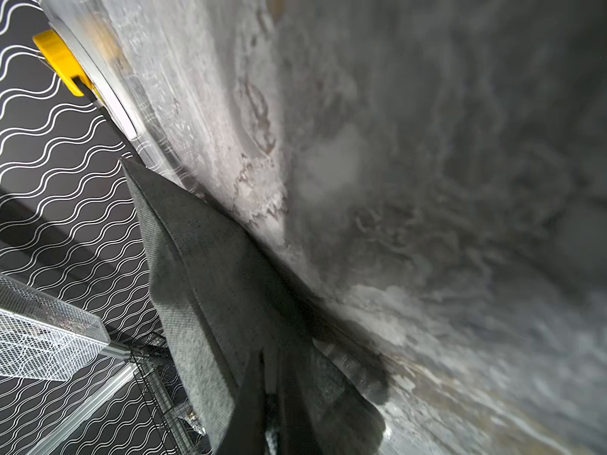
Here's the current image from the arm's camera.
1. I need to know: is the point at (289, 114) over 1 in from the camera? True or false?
True.
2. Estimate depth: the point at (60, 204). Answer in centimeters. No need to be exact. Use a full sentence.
In this image, the depth of the point at (60, 204) is roughly 46 cm.
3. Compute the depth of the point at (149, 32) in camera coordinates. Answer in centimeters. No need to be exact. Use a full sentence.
Seen from the camera, the point at (149, 32) lies at a depth of 9 cm.
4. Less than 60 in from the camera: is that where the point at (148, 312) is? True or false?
True.
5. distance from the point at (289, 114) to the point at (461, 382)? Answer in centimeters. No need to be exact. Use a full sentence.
distance from the point at (289, 114) to the point at (461, 382) is roughly 8 cm
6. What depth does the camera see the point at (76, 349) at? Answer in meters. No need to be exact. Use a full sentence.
The distance from the camera to the point at (76, 349) is 0.51 m.
